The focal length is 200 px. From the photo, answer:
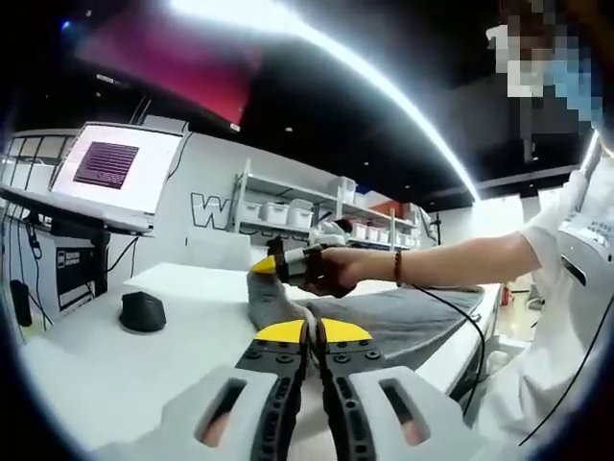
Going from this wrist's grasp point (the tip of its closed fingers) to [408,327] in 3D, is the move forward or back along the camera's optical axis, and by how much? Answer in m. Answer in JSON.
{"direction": "forward", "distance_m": 0.131}

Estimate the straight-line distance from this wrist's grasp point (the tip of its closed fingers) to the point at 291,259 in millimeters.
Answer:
222

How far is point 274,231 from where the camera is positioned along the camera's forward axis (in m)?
3.070

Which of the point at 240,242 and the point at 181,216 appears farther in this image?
the point at 181,216

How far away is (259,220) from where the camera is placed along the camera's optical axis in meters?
2.475

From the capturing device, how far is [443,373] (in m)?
0.119

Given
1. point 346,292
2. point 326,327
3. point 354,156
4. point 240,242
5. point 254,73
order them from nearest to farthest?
point 326,327, point 346,292, point 254,73, point 240,242, point 354,156

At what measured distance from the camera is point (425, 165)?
3239 millimetres

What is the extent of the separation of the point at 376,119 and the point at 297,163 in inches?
64.85

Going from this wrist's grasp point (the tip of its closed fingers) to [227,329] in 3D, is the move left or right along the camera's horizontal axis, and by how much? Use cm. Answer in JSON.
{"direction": "left", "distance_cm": 10.2}

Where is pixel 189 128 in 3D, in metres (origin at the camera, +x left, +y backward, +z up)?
(1.798, -2.352, 1.512)

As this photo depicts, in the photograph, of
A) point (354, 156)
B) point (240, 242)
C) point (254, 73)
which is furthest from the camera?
point (354, 156)

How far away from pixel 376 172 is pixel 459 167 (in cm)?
165.8

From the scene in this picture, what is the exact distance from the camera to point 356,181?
411.3cm

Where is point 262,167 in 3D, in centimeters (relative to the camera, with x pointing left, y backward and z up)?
(77.1, -310.0, 100.2)

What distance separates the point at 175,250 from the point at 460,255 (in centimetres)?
279.2

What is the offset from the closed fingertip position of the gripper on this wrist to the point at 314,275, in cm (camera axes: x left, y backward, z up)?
(-0.9, -23.1, -3.0)

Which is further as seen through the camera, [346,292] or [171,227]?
[171,227]

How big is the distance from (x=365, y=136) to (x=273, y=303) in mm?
3021

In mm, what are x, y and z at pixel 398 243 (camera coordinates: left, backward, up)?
(-1887, -4051, -288)

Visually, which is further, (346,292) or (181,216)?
(181,216)

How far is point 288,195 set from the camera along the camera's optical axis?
2984 mm

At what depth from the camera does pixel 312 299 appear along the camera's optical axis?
47.3 centimetres

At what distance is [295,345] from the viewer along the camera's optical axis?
0.080 metres

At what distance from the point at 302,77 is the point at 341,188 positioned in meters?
1.809

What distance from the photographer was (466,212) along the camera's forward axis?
13.587 feet

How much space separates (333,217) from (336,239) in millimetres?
3014
